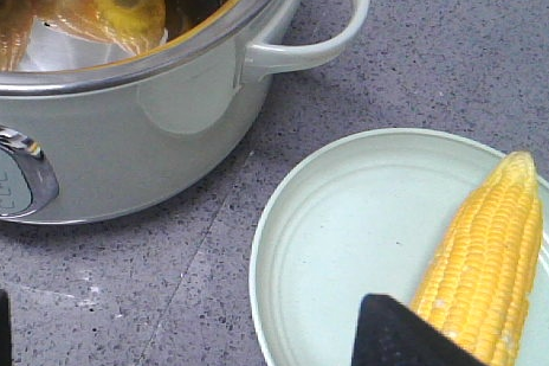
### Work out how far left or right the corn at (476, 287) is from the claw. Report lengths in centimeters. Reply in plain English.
Roughly 13.8 centimetres right.

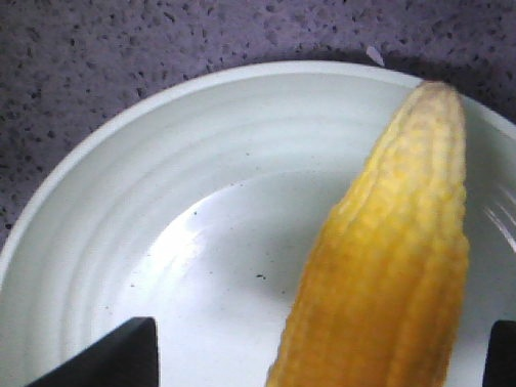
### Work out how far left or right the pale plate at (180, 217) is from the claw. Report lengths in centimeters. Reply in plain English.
Roughly 4.9 centimetres left.

